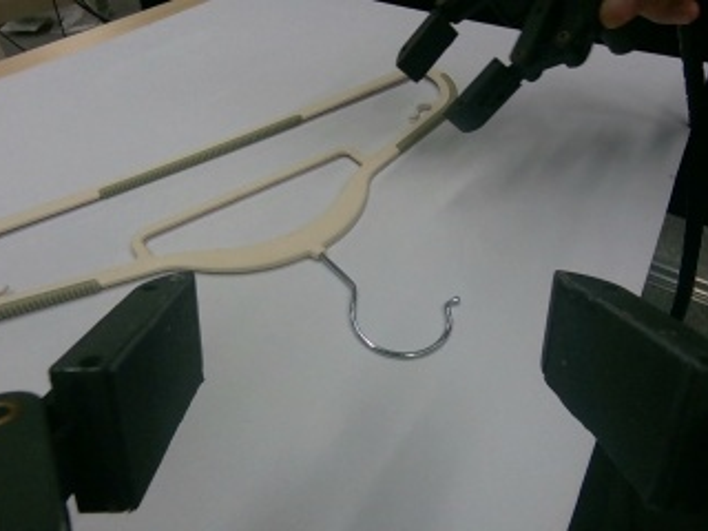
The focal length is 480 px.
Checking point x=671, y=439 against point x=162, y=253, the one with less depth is point x=671, y=439.
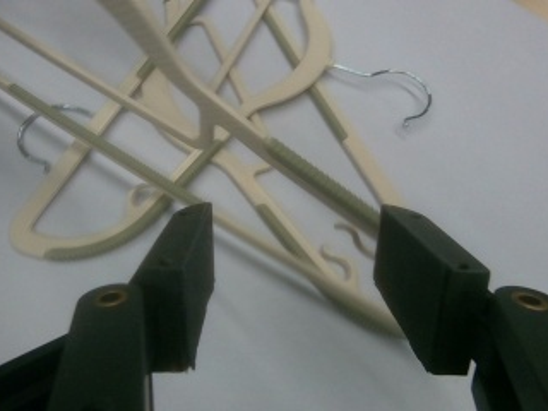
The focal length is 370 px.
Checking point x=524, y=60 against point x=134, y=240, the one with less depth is point x=134, y=240.
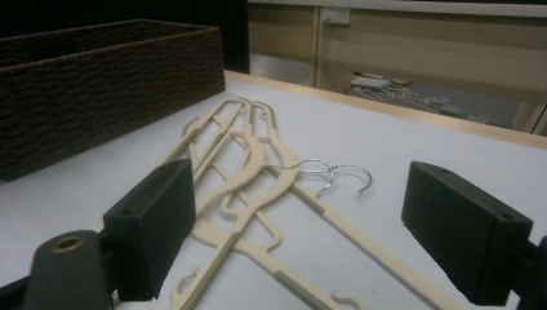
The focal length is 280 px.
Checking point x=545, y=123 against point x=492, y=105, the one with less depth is point x=545, y=123.
